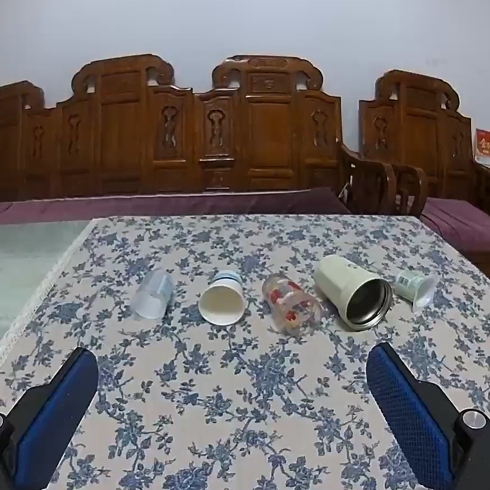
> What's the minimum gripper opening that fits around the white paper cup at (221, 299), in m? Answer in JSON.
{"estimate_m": 0.073}
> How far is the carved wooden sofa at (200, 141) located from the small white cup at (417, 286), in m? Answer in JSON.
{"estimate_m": 1.249}
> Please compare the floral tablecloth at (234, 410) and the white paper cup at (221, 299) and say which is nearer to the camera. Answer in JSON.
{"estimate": "floral tablecloth"}
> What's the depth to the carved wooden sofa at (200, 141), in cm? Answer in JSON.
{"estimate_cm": 153.9}
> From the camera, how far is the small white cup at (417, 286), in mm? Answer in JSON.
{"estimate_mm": 540}
